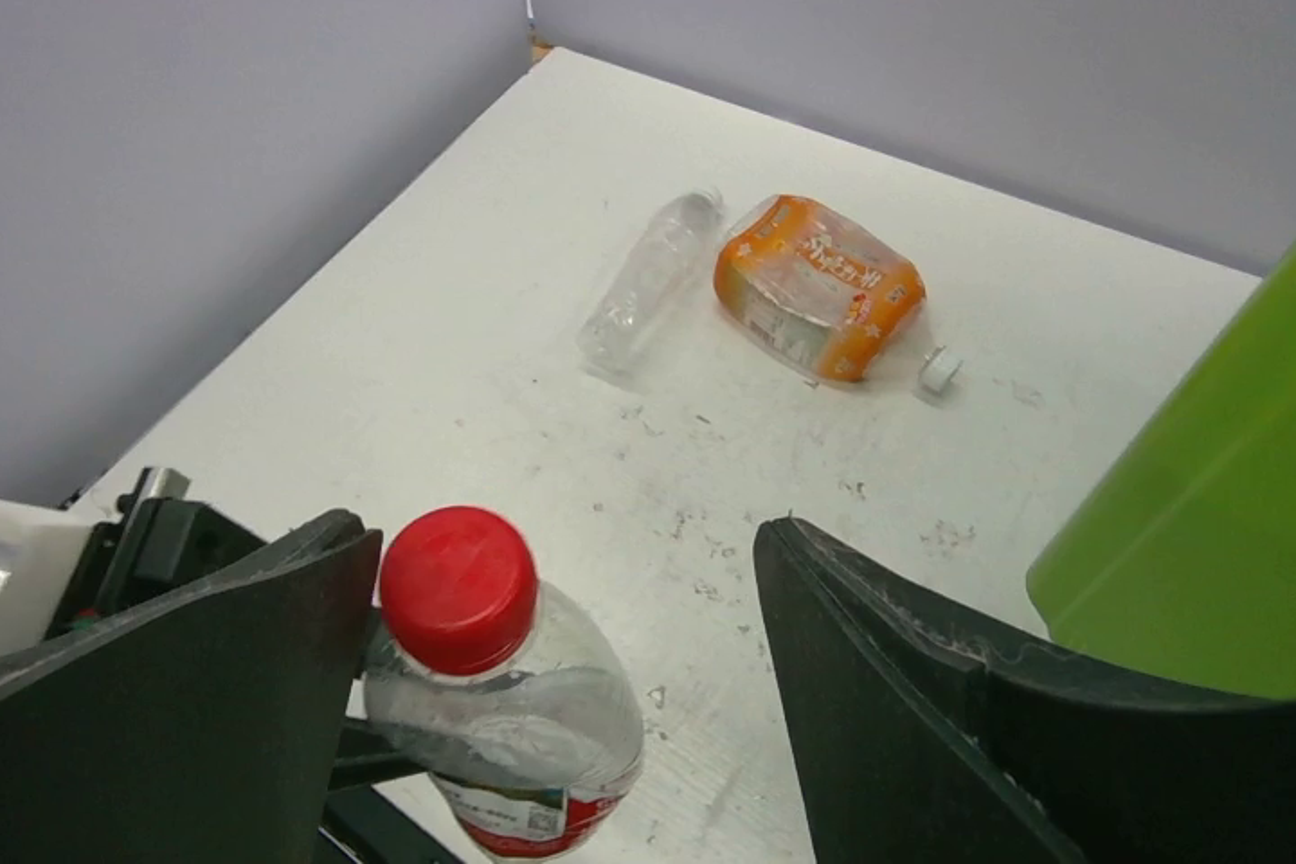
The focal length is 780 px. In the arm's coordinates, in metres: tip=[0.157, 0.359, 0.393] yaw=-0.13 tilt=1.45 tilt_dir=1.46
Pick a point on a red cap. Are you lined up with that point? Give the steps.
Red cap: pixel (456, 585)
Spot straight below the gripper: (594, 639)
Error right in the image ≈ -0.022 m
Error up in the image ≈ -0.009 m (measured parallel to the ground, though from here the point appears above the landing spot)
Image right, in the arm's axes = (cos(yaw), sin(yaw)) = (cos(-0.13), sin(-0.13)) = (0.992, -0.130)
Image up, in the arm's axes = (-sin(yaw), cos(yaw)) = (0.130, 0.992)
Move = error right × image right + error up × image up = -0.022 × (0.992, -0.130) + (-0.009) × (0.130, 0.992) = (-0.023, -0.006) m
Goal = tip + move = (0.157, 0.359) + (-0.023, -0.006) = (0.134, 0.353) m
Length of the move = √((-0.023)² + (-0.006)²) = 0.024 m
Lined up (within 0.02 m)? 0.024 ≥ 0.02, so no
